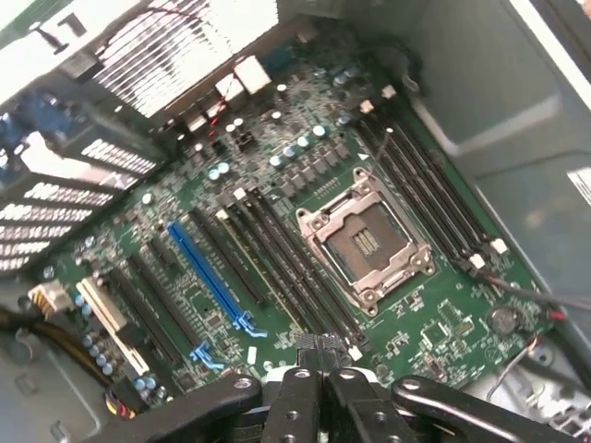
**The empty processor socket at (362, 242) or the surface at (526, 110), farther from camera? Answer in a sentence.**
As for the empty processor socket at (362, 242) and the surface at (526, 110), the farther away is the empty processor socket at (362, 242).

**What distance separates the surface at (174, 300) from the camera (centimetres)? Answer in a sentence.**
The surface at (174, 300) lies at roughly 29cm from the camera.

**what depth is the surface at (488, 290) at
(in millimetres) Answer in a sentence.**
From the viewpoint of this photo, the surface at (488, 290) is 288mm away.

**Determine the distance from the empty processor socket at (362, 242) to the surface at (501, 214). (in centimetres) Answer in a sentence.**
The actual distance between the empty processor socket at (362, 242) and the surface at (501, 214) is close to 11cm.

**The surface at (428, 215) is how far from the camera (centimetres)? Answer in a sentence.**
Looking through the camera, the surface at (428, 215) is about 29cm away.

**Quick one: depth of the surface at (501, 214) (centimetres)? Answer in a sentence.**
The surface at (501, 214) has a depth from the camera of 27cm.

